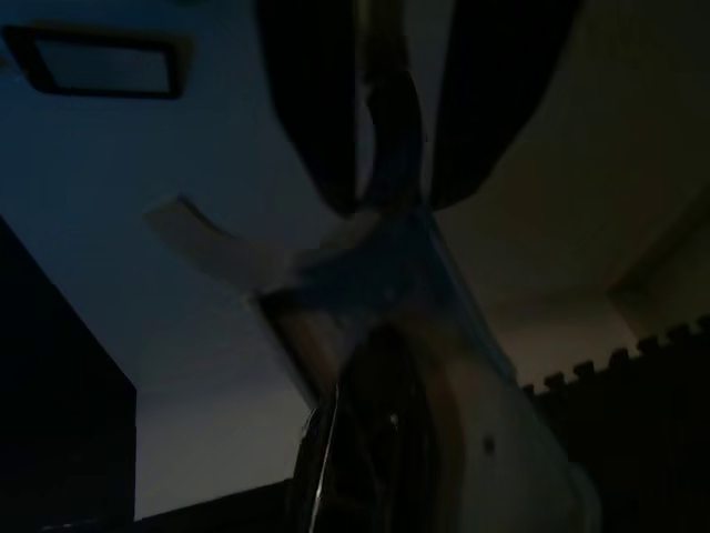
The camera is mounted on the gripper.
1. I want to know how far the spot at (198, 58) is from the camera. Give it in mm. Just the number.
349
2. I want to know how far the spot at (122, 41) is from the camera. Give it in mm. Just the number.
325
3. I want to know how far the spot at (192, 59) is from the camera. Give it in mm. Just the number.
349
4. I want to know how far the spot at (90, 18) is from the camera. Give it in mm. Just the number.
307
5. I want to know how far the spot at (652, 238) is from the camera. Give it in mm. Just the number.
809
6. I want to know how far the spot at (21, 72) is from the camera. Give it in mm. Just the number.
330
